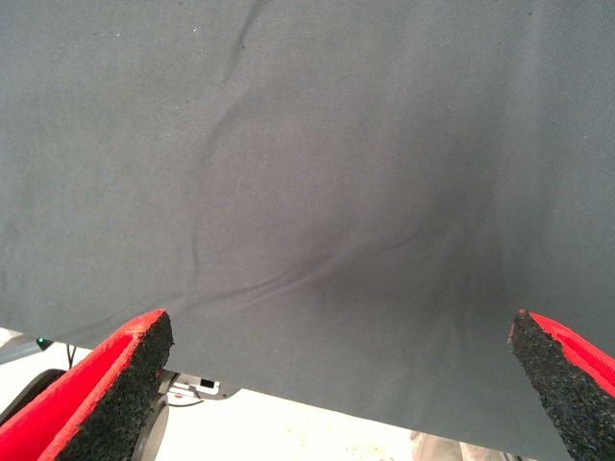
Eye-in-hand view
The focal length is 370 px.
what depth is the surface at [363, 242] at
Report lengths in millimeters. Around 203 millimeters.
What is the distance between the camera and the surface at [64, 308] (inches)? It's roughly 9 inches from the lens.
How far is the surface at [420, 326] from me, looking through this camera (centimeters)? Around 22 centimeters.
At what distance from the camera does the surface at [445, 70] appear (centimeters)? Close to 17 centimeters.
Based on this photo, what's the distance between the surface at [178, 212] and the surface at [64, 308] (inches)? Roughly 4 inches in a straight line.
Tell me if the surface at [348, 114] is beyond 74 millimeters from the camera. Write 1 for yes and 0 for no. 1
